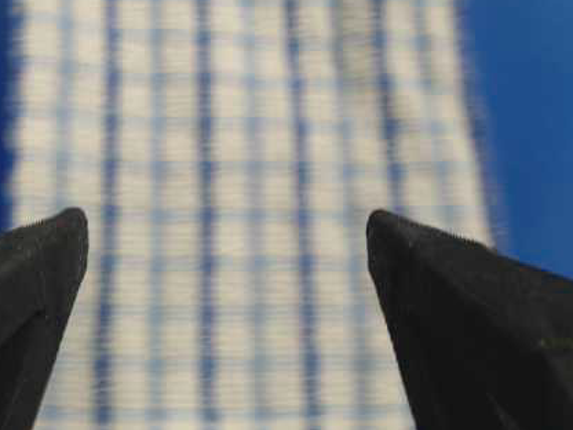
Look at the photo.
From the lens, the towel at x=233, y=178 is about 248 millimeters away.
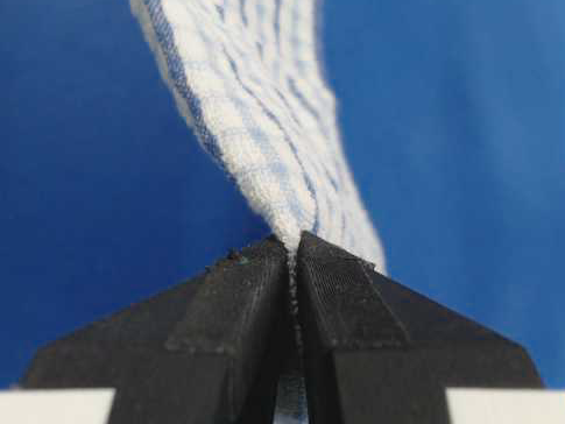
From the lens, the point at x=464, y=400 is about 81 millimeters away.
